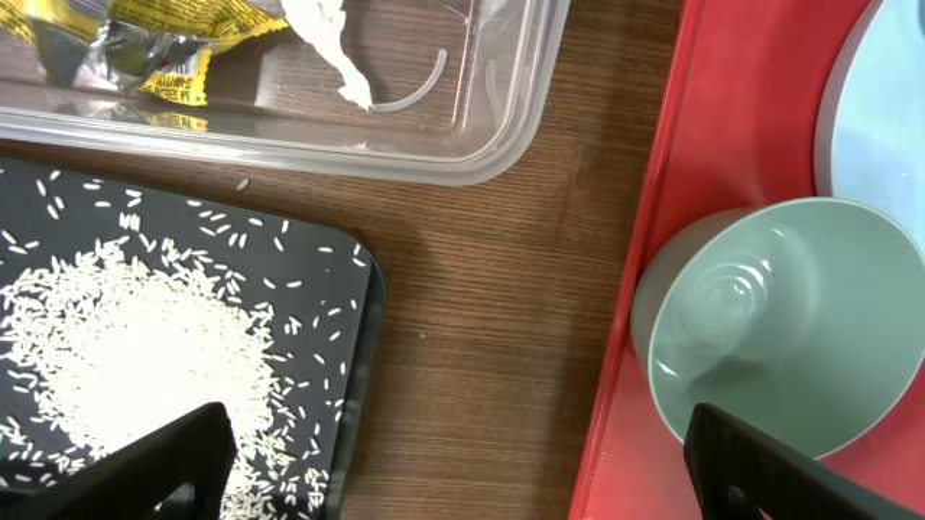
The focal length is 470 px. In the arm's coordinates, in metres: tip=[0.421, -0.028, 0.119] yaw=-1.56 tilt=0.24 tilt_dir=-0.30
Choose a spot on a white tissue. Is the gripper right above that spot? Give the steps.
White tissue: at (320, 28)
Where the gripper would land: (442, 270)
Error right in the image ≈ -0.048 m
Error up in the image ≈ 0.102 m
Image right, in the arm's axes = (cos(yaw), sin(yaw)) = (cos(-1.56), sin(-1.56)) = (0.011, -1.000)
Image up, in the arm's axes = (-sin(yaw), cos(yaw)) = (1.000, 0.011)
Move = error right × image right + error up × image up = -0.048 × (0.011, -1.000) + 0.102 × (1.000, 0.011) = (0.101, 0.049) m
Target = tip + move = (0.421, -0.028) + (0.101, 0.049) = (0.522, 0.021) m
Length of the move = √(0.101² + 0.049²) = 0.112 m
Lined up (within 0.02 m)? 0.112 ≥ 0.02, so no
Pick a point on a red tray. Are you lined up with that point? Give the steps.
Red tray: at (756, 49)
Where the gripper would land: (442, 270)
Error right in the image ≈ 0.139 m
Error up in the image ≈ 0.100 m
Image right, in the arm's axes = (cos(yaw), sin(yaw)) = (cos(-1.56), sin(-1.56)) = (0.011, -1.000)
Image up, in the arm's axes = (-sin(yaw), cos(yaw)) = (1.000, 0.011)
Move = error right × image right + error up × image up = 0.139 × (0.011, -1.000) + 0.100 × (1.000, 0.011) = (0.102, -0.138) m
Target = tip + move = (0.421, -0.028) + (0.102, -0.138) = (0.523, -0.166) m
Length of the move = √(0.102² + (-0.138)²) = 0.172 m
Lined up (within 0.02 m)? 0.172 ≥ 0.02, so no
